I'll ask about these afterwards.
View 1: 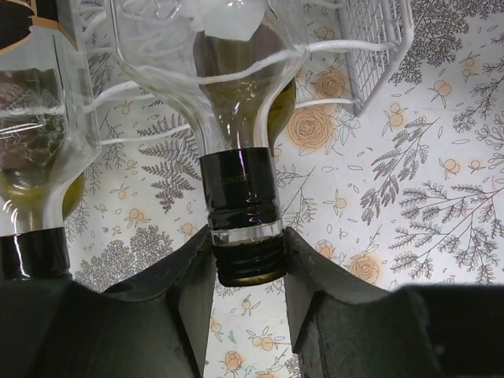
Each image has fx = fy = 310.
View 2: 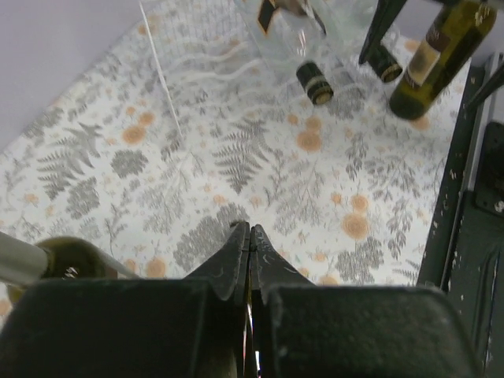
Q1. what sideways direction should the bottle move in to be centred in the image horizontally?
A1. left

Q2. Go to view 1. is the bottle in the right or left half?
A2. left

